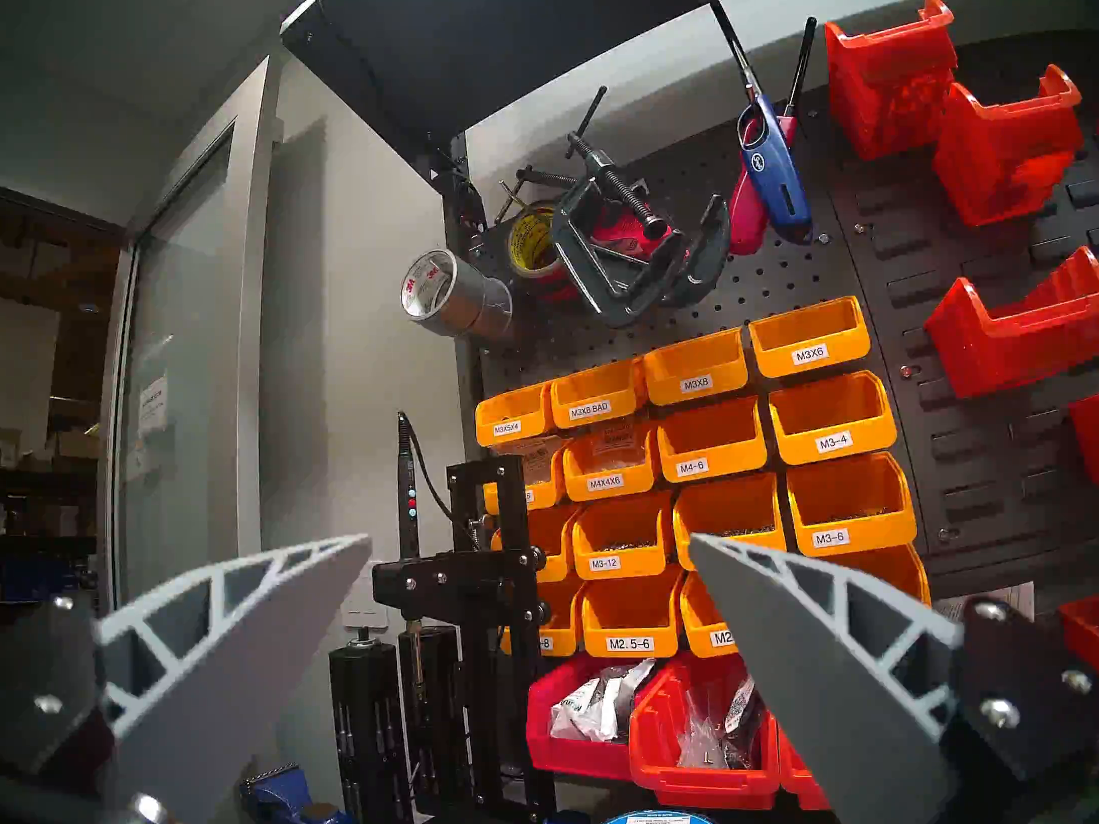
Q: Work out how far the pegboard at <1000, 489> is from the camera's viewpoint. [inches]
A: 14.2 inches
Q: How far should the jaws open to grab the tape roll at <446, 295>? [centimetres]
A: 8.1 centimetres
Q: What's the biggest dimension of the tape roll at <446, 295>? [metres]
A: 0.142 metres
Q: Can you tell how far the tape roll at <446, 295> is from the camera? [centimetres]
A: 51.3 centimetres
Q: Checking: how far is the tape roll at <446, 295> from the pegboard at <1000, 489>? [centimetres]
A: 55.6 centimetres
